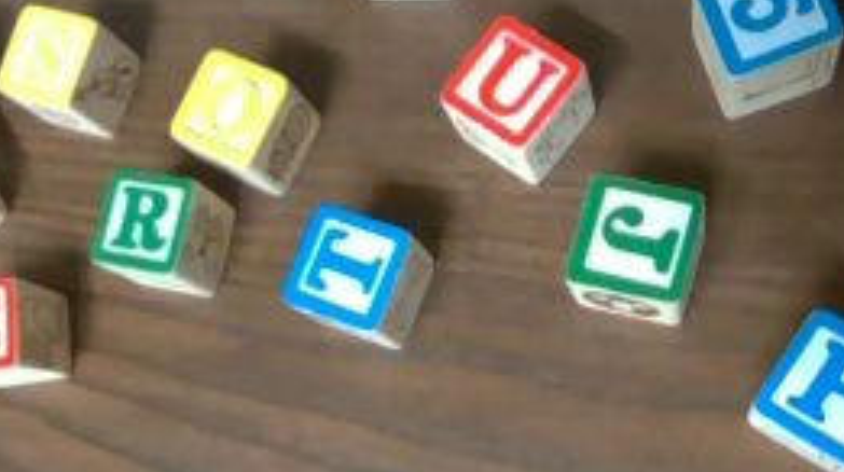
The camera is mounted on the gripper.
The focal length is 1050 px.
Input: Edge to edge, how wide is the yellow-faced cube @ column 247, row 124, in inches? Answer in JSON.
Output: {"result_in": 1.6}
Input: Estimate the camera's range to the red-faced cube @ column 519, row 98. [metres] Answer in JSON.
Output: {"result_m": 0.285}
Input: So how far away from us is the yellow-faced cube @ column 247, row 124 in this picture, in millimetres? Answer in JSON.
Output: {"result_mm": 309}
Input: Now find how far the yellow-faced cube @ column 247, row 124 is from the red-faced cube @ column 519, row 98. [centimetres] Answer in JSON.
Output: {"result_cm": 8.0}
